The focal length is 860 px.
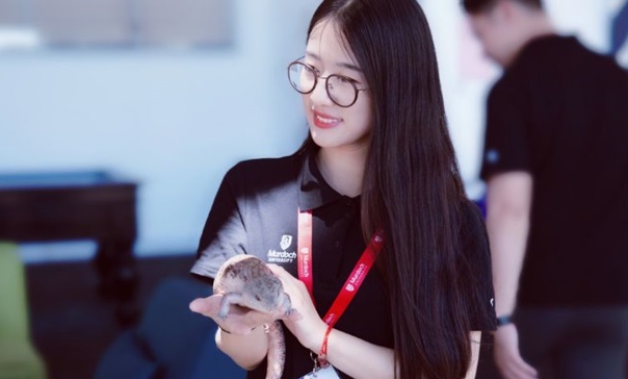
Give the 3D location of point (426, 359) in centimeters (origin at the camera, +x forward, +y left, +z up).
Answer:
(125, -16, -25)

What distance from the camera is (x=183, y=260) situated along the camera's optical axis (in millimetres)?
6622

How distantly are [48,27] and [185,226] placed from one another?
1831 millimetres

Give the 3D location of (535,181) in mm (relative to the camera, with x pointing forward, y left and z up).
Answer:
(2266, -586, 21)

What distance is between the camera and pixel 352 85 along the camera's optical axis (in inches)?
48.4

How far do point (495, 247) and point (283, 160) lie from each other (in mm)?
969

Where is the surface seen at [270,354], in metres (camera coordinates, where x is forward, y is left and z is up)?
(1.28, 0.06, -0.25)

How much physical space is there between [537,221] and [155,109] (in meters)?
4.66

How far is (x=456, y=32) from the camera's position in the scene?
16.4 ft

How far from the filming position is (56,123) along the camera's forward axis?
249 inches

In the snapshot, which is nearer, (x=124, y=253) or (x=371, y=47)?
(x=371, y=47)

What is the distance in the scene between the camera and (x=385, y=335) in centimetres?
129

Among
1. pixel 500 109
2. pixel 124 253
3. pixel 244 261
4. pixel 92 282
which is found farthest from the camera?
pixel 92 282

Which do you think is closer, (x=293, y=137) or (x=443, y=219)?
(x=443, y=219)

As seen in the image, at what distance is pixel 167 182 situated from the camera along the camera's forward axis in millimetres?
6710

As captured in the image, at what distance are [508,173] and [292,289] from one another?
44.0 inches

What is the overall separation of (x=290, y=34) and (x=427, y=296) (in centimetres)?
566

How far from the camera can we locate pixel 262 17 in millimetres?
6691

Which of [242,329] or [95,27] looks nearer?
[242,329]

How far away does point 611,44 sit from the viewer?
4.53 meters

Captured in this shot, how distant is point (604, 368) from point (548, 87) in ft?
2.53

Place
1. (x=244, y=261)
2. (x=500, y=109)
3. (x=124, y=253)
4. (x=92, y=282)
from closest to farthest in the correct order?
(x=244, y=261) → (x=500, y=109) → (x=124, y=253) → (x=92, y=282)

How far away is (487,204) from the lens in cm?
229
